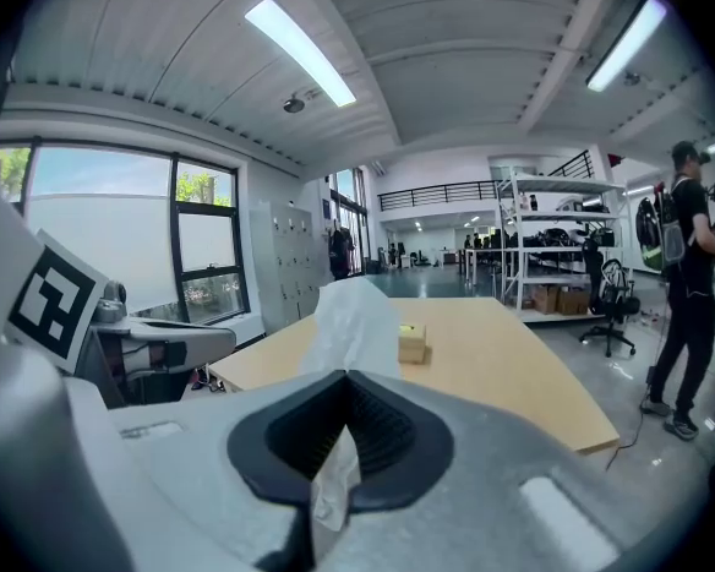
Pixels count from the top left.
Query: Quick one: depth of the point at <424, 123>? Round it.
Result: 193 centimeters
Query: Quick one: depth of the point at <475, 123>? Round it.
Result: 180 centimeters
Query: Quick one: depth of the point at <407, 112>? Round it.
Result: 172 centimeters
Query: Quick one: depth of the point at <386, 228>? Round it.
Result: 501 centimeters
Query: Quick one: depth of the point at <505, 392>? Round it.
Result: 31 centimeters
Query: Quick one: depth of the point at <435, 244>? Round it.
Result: 471 centimeters
